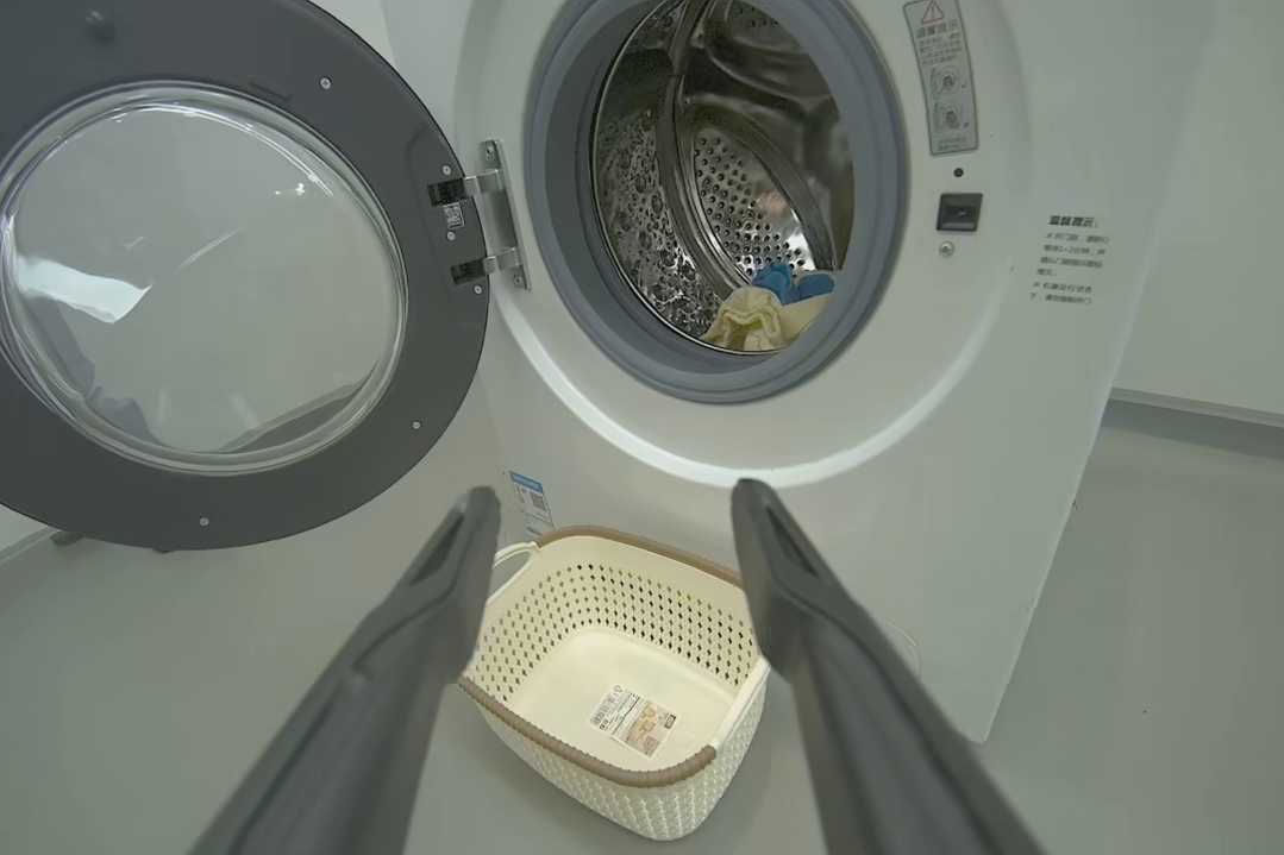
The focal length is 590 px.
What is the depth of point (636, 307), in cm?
57.2
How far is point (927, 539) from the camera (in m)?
0.42
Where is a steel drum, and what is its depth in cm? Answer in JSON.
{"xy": [738, 177], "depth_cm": 68.4}
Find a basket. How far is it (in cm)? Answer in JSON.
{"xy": [571, 617], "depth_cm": 66.8}
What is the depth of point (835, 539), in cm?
47.2
